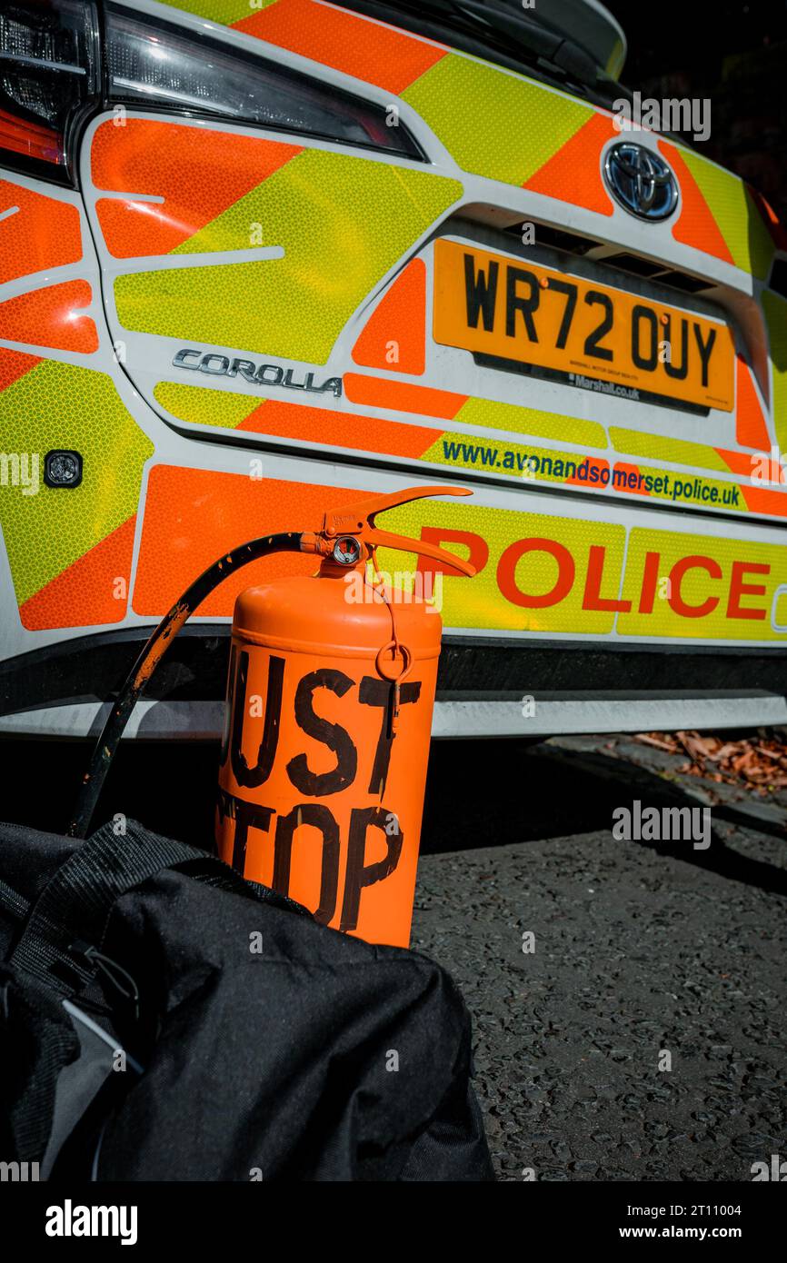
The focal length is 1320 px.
<question>If you stretched a string from the extinguisher lever @ (385, 538) straight to the yellow licence plate @ (580, 326), how long would it be?</question>
<answer>348 millimetres</answer>
<question>please estimate depth for the fire extinguisher @ (320, 721)</question>
<answer>1093 millimetres</answer>
<question>Tell me the distance from the camera to the extinguisher lever @ (385, 538).</question>
<answer>1126 millimetres</answer>
<question>Depth of the yellow licence plate @ (580, 326) from the viewer?</question>
<answer>1311 millimetres</answer>
<question>Any idea how far the fire extinguisher @ (320, 721) is from the extinguisher hose @ (154, 658)?</question>
<answer>148 millimetres</answer>
<question>What's the camera depth reading for the extinguisher hose @ (154, 658)?</question>
<answer>1101 millimetres</answer>
<question>I need to know: is the point at (278, 80) over 900 millimetres from the camera? True or false?</question>
<answer>true</answer>
